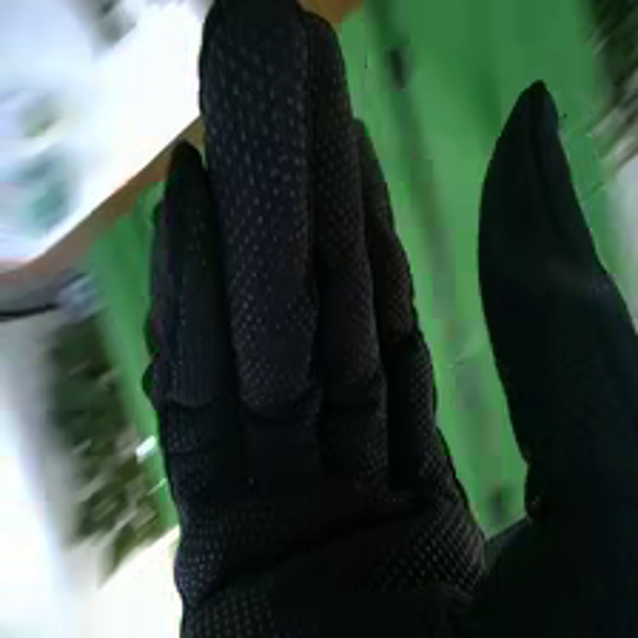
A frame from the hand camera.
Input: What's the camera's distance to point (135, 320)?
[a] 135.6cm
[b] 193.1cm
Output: a
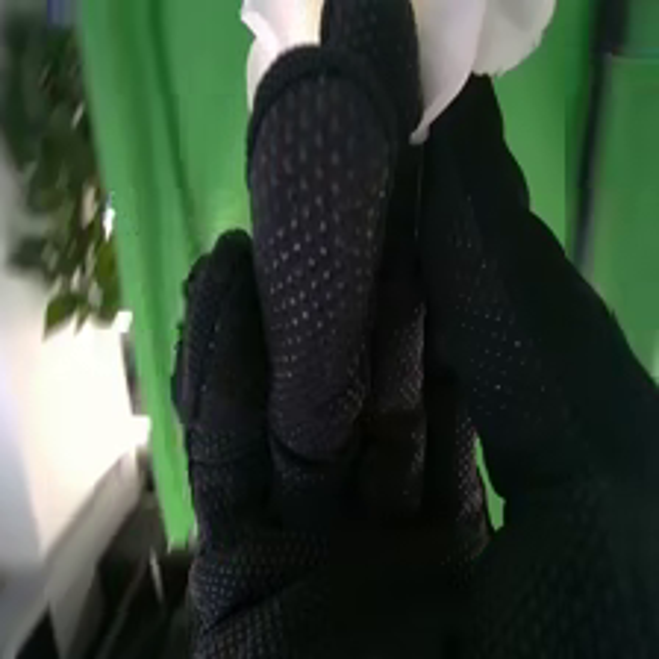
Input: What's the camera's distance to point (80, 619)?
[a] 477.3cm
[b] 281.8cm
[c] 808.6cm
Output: b
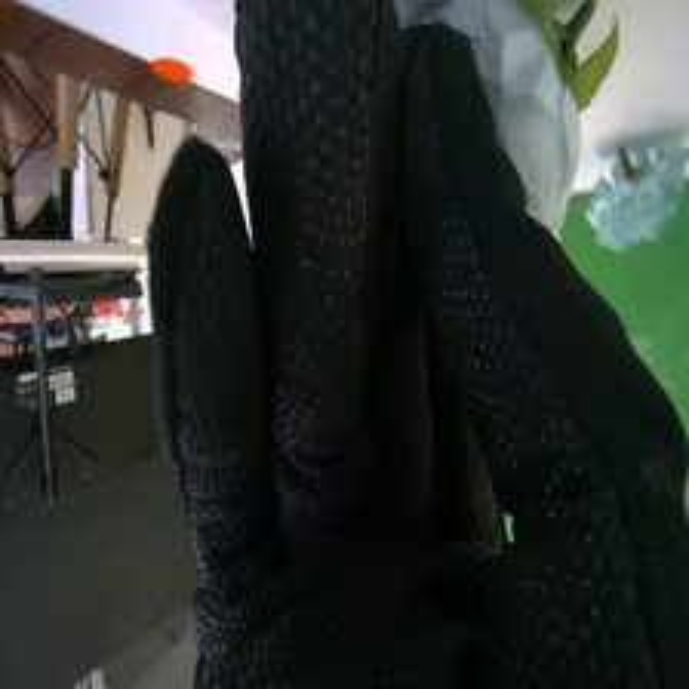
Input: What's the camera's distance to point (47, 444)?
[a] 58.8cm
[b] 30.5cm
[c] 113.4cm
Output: a
